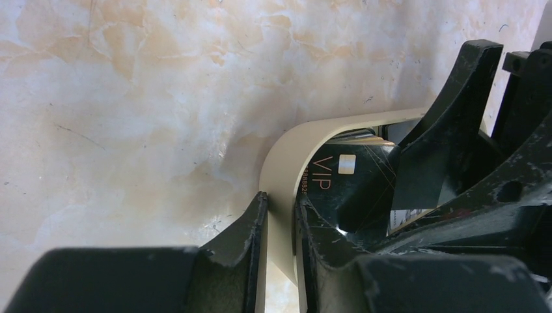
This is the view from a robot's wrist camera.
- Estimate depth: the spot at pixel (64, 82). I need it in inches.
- 4 inches or so.
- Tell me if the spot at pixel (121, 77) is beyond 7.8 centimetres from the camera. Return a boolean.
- true
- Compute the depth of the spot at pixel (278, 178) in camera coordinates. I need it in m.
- Depth: 0.14 metres.
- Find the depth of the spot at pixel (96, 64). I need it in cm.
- Roughly 12 centimetres.
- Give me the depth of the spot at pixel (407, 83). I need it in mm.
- About 227 millimetres.
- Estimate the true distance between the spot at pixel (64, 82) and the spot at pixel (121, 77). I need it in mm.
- About 21 millimetres apart.
